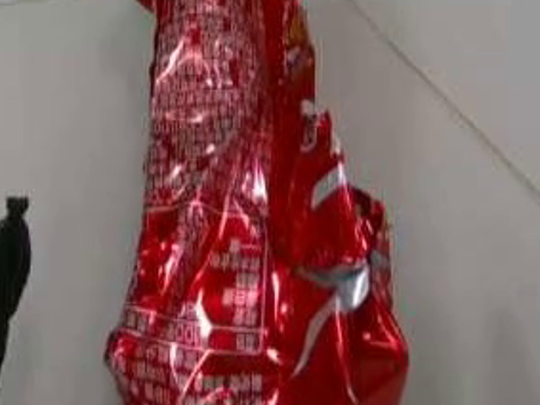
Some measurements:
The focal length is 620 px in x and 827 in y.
| farther item, the red wrapper at [243, 203] vs the spot at [52, 50] | The spot at [52, 50]. |
| the spot at [310, 272] to the spot at [52, 50] straight line | 0.109m. |
| the spot at [426, 308] vs the spot at [277, 379] farther | The spot at [426, 308]. |
| shallower of the spot at [399, 123] and the spot at [310, 272] | The spot at [310, 272]. |
| the spot at [208, 130] depth from viewpoint | 0.112m. |
